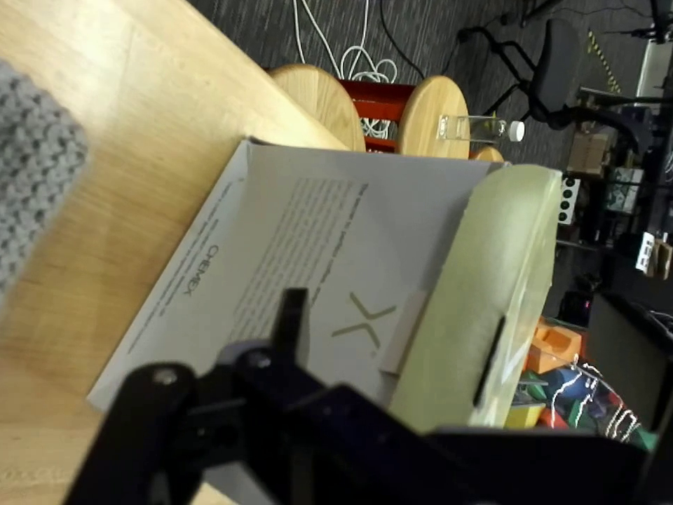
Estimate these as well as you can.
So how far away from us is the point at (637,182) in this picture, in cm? 434.9 cm
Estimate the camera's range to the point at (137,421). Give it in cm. 9.3 cm
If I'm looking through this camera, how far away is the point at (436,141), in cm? 117.3 cm
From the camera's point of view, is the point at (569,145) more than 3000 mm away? yes
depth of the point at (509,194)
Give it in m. 0.185 m
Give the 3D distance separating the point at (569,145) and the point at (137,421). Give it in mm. 5154 mm
